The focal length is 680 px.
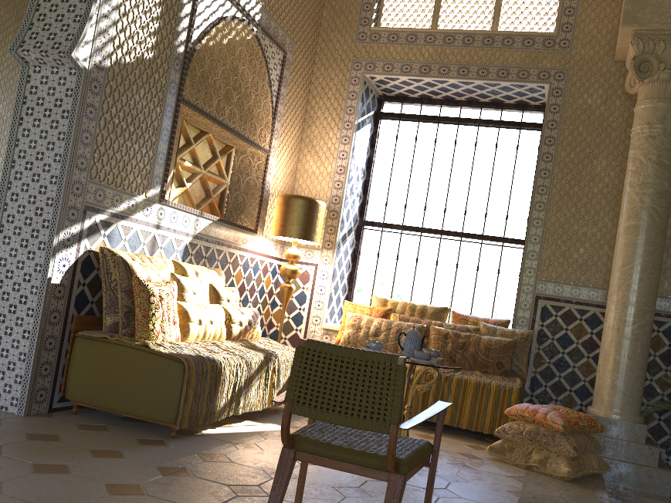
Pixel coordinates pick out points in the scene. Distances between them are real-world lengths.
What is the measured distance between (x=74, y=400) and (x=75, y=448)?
3.70ft

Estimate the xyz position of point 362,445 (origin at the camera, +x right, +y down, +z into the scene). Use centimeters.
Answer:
(15, 111, 387)

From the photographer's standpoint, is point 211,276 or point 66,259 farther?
point 211,276

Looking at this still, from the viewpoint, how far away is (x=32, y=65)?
635 cm

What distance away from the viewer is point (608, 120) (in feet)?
31.2

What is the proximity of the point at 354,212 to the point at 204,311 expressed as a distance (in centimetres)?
451

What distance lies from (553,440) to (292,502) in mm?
3421

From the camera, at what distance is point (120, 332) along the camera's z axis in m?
6.39

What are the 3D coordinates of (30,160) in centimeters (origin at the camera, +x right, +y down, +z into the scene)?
(-274, -81, 626)

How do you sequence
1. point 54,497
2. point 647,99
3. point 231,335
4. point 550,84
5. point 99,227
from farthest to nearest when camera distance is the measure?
point 550,84
point 647,99
point 231,335
point 99,227
point 54,497

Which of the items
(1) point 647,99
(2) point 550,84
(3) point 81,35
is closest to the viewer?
(3) point 81,35

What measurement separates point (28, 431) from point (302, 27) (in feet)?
23.5

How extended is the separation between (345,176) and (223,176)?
7.01 feet

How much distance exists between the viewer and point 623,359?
822cm

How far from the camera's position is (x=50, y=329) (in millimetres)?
6183

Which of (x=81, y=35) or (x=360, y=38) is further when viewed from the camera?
(x=360, y=38)

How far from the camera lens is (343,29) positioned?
10.9 m

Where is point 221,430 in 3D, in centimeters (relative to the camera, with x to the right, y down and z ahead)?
(-112, 175, 666)

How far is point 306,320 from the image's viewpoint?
10.6 metres

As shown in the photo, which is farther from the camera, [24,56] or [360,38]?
[360,38]

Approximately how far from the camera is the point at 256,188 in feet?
32.1

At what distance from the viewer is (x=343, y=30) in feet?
35.9

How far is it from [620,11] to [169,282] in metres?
7.30
